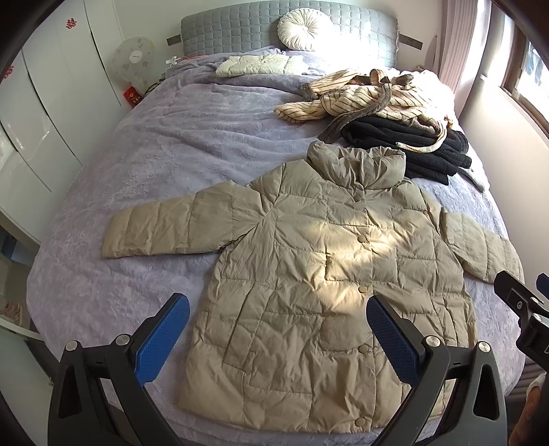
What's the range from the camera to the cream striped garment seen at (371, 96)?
0.468 meters

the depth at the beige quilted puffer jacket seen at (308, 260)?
0.362 meters

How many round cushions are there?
One

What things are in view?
A bed with a headboard, a round cushion, a quilted jacket, striped and black clothes, a fan, a curtain and gripper fingers.

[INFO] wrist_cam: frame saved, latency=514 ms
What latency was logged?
The logged latency was 514 ms.

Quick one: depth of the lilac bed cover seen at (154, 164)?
0.592 meters

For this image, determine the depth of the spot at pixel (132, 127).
0.772 meters

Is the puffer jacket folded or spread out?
Spread out

